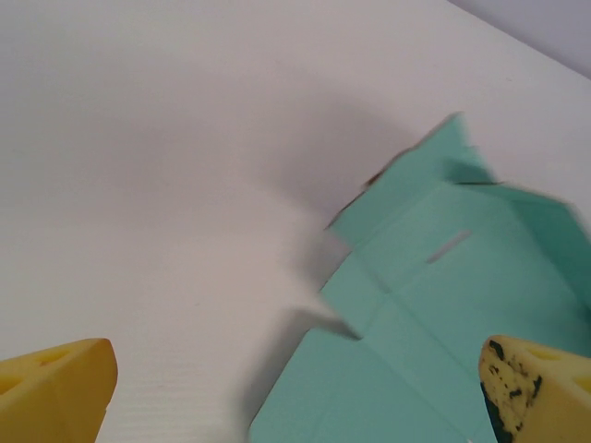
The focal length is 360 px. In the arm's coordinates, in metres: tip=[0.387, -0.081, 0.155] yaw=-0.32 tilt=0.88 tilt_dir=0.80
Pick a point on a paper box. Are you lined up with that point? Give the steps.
Paper box: at (444, 315)
Going straight down, the gripper lands at: (187, 344)
Offset right in the picture ~ 0.197 m
Offset up in the picture ~ 0.022 m
Picture right, in the arm's axes = (cos(yaw), sin(yaw)) = (cos(-0.32), sin(-0.32)) = (0.949, -0.315)
Picture up, in the arm's axes = (-sin(yaw), cos(yaw)) = (0.315, 0.949)
Move = offset right * picture right + offset up * picture up = 0.197 * (0.949, -0.315) + 0.022 * (0.315, 0.949) = (0.194, -0.041) m
Target = tip + move = (0.387, -0.081) + (0.194, -0.041) = (0.581, -0.122) m
Distance to move = sqrt(0.194**2 + (-0.041)**2) = 0.198 m
Lined up (within 0.02 m)? 0.198 >= 0.02, so no
